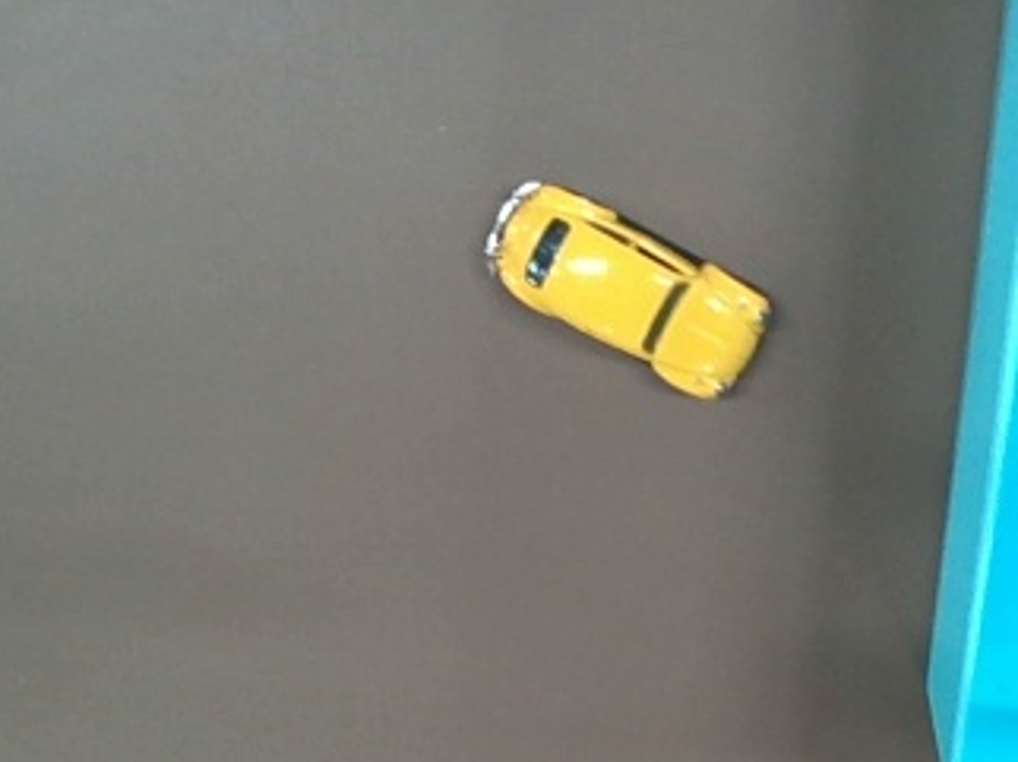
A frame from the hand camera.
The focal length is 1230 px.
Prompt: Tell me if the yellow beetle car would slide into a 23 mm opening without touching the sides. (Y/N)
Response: N

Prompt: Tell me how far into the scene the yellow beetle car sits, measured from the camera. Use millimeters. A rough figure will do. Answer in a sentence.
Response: The yellow beetle car is at a depth of 451 mm.

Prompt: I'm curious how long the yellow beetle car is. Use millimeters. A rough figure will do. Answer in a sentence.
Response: At full length, the yellow beetle car measures close to 110 mm.

